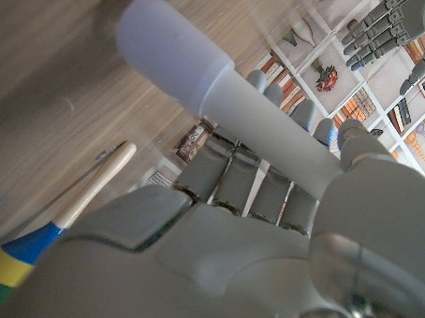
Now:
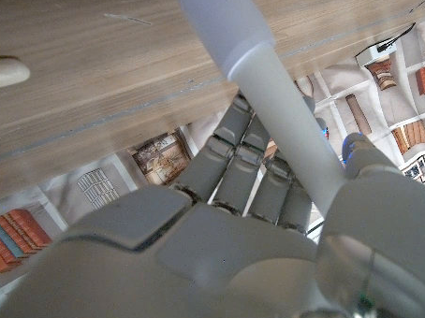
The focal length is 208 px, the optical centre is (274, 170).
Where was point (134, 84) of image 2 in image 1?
[178, 113]
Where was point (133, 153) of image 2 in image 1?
[176, 151]
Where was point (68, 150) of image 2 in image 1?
[140, 169]
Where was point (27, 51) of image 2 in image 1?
[132, 133]
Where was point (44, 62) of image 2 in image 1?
[138, 133]
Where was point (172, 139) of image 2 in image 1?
[201, 129]
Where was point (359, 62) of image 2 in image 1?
out of view
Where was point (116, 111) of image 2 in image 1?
[167, 133]
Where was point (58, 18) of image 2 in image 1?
[147, 110]
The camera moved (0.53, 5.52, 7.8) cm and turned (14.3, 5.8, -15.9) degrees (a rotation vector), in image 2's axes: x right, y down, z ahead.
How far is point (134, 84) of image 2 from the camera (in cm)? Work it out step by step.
In image 1: (178, 113)
Lens distortion: small, but non-square pixels can throw off triangulation
Depth: about 27.3 cm
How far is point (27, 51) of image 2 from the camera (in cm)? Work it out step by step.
In image 1: (132, 133)
Lens distortion: small, but non-square pixels can throw off triangulation
Depth: about 15.9 cm
